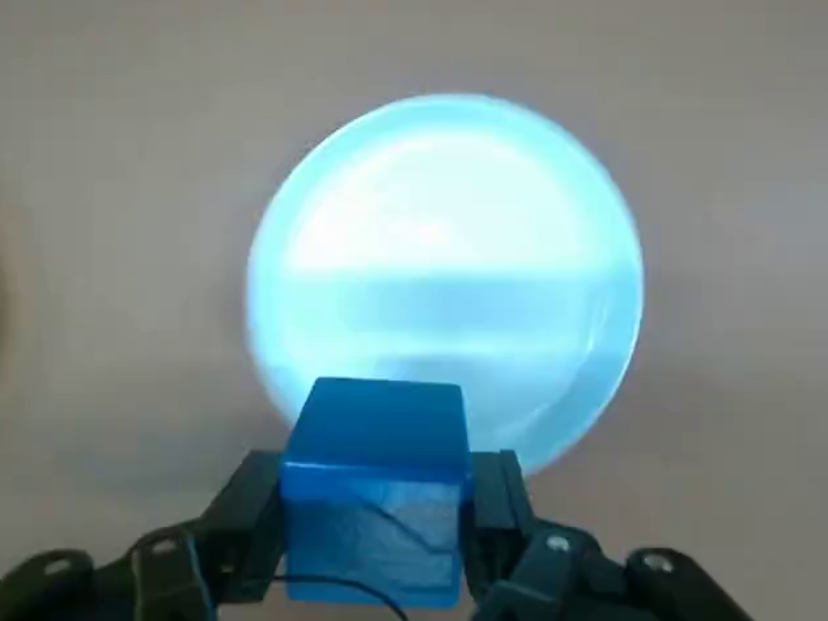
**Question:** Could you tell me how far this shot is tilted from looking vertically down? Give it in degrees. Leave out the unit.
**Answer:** 6

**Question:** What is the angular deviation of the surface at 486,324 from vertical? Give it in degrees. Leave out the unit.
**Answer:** 88

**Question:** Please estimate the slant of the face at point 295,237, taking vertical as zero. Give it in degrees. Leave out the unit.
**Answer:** 62

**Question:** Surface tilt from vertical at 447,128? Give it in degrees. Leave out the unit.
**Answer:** 66

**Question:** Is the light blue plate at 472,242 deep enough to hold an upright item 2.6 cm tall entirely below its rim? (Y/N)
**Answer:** N

